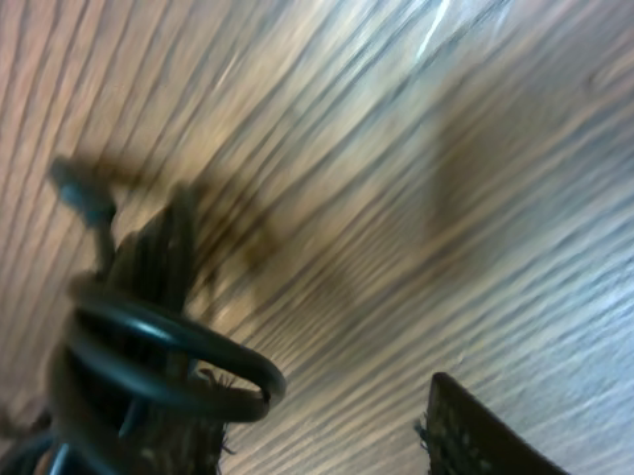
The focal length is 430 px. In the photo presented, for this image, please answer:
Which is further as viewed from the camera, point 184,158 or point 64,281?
point 64,281

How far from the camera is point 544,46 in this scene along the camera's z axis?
0.296 feet

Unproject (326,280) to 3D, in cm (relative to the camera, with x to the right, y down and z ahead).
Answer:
(0.3, 1.3, 12.7)

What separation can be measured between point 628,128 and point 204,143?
106mm

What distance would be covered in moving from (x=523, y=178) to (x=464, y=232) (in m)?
0.02

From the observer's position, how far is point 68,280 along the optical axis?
0.16 m

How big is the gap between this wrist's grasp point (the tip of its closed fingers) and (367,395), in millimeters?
45

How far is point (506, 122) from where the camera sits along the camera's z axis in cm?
9.7

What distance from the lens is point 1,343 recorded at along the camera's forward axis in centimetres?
19.1

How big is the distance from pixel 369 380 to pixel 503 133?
0.08 m

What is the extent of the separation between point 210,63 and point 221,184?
0.03 metres

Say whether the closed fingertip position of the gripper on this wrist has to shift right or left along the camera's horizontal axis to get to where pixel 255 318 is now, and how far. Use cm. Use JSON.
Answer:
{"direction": "left", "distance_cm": 2.3}

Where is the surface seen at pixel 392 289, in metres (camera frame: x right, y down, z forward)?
(0.022, 0.015, 0.121)

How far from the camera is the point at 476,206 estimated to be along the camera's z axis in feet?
0.35

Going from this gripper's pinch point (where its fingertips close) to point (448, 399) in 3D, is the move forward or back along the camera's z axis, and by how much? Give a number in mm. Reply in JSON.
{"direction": "back", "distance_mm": 18}

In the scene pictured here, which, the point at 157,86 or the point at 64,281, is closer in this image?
the point at 157,86

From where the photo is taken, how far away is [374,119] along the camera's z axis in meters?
0.11

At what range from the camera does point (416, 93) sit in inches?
4.00

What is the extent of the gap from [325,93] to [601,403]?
0.361 feet

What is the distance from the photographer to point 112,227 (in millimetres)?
147

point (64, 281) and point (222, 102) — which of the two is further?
point (64, 281)

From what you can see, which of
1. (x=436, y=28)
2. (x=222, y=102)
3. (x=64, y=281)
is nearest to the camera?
(x=436, y=28)

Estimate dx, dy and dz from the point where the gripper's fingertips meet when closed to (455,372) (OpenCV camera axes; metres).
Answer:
(0.037, 0.005, 0.028)

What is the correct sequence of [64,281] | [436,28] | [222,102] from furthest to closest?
[64,281] → [222,102] → [436,28]

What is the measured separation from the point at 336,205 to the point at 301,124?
0.02m

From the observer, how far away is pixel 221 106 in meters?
0.12

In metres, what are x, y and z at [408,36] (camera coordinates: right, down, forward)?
(0.021, -0.047, 0.098)
